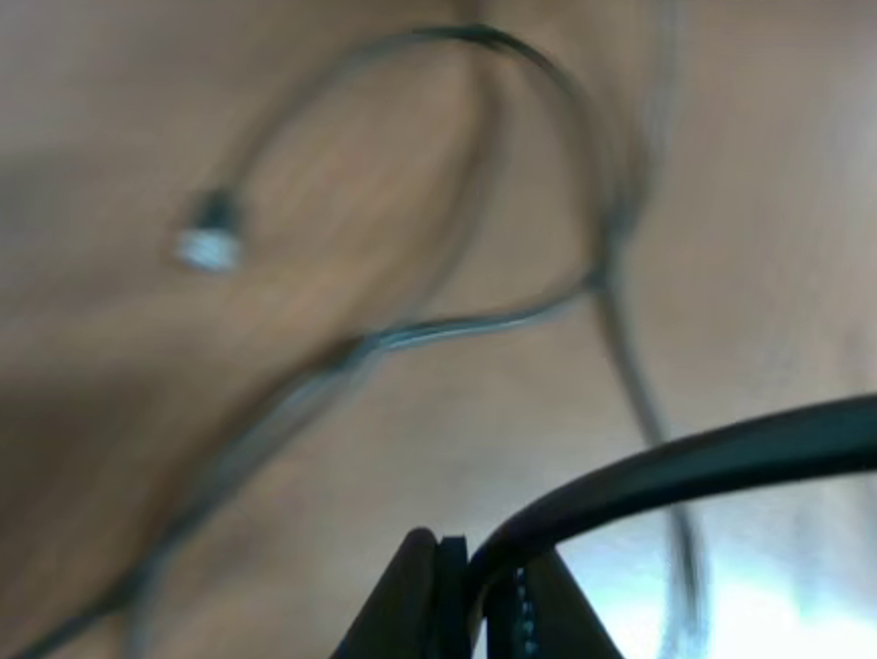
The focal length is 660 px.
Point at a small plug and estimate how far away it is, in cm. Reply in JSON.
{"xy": [209, 243], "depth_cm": 24.5}
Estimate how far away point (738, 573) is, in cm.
24.7
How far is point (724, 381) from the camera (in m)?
0.267
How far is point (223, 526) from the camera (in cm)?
22.2
